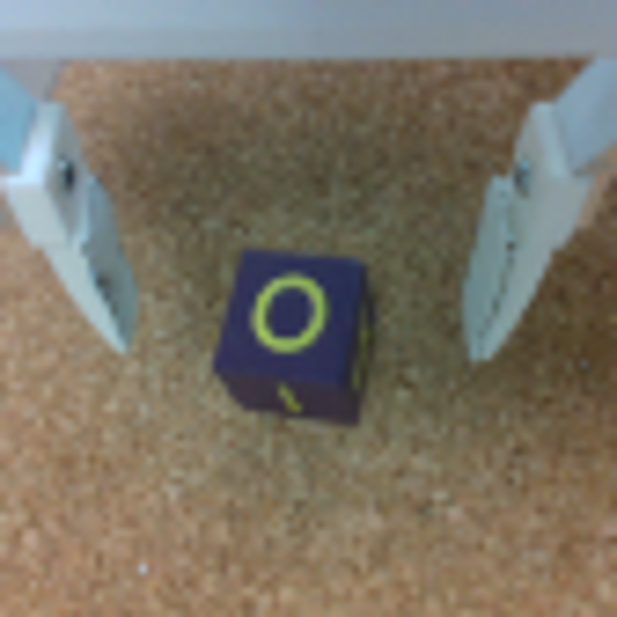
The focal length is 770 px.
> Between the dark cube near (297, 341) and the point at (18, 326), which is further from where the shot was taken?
The point at (18, 326)
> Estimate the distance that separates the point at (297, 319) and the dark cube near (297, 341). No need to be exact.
6 millimeters
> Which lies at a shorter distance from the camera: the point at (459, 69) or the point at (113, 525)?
The point at (113, 525)
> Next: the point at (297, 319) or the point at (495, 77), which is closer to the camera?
The point at (297, 319)
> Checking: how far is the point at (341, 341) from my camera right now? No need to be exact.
195 millimeters
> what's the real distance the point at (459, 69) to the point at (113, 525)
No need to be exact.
186 millimeters
